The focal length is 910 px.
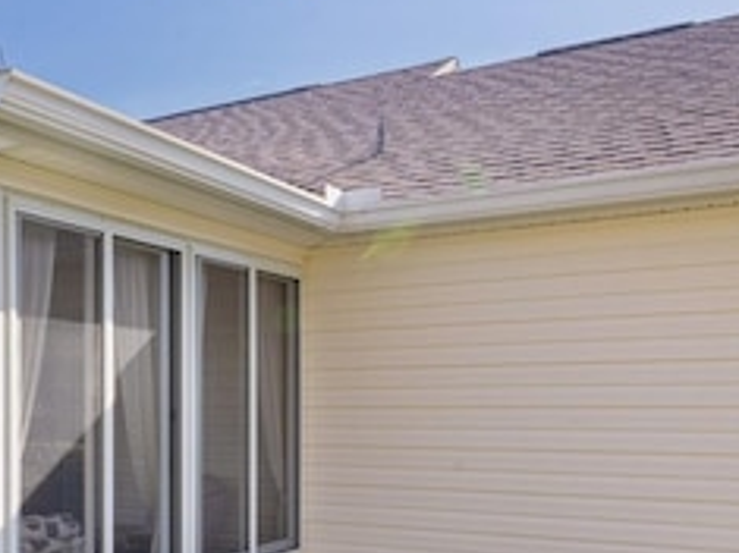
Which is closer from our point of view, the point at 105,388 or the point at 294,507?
the point at 105,388

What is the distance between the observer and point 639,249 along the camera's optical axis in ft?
19.4

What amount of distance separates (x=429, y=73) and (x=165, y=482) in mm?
6091

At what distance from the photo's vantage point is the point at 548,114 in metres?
7.34

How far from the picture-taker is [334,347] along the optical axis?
255 inches

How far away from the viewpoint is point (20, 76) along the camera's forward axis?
3498 mm

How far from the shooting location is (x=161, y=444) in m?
5.01

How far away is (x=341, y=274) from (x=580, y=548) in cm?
236

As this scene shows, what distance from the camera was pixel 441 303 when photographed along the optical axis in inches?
247

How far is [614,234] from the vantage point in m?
5.96

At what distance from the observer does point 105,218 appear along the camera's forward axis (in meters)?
4.57

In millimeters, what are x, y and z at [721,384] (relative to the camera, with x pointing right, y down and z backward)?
(1918, 660, -5641)

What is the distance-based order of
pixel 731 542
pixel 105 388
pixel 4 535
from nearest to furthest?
pixel 4 535, pixel 105 388, pixel 731 542

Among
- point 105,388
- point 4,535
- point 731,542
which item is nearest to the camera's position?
point 4,535

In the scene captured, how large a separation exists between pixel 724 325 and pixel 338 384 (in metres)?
2.34

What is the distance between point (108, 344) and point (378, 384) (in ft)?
7.45

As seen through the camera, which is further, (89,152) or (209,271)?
(209,271)

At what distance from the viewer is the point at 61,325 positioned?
4.32 m

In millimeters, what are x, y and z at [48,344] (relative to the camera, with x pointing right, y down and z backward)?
(-1554, 318, -4225)

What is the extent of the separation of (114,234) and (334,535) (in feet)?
9.39

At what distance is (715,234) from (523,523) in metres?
2.00

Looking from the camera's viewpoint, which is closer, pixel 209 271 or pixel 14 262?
pixel 14 262

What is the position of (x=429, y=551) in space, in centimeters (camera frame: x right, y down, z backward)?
(38, 185, -611)
